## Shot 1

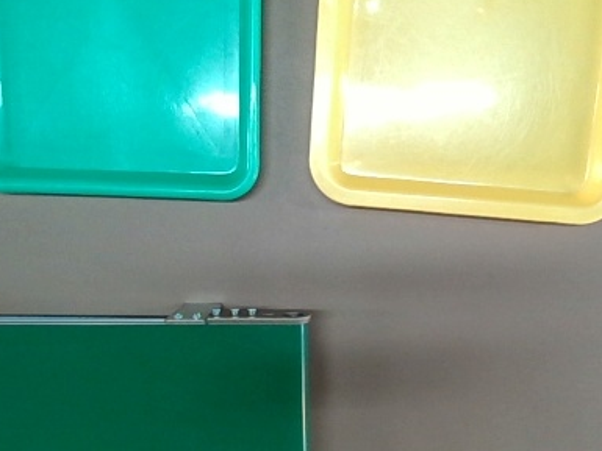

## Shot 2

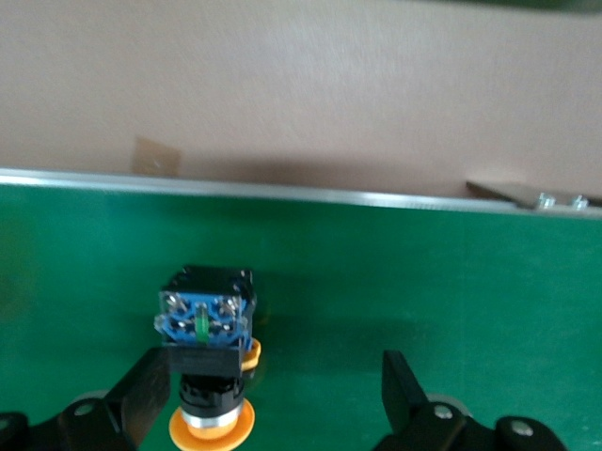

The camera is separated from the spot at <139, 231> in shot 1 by 0.555 m.
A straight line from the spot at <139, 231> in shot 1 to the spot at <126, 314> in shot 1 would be 0.078 m long.
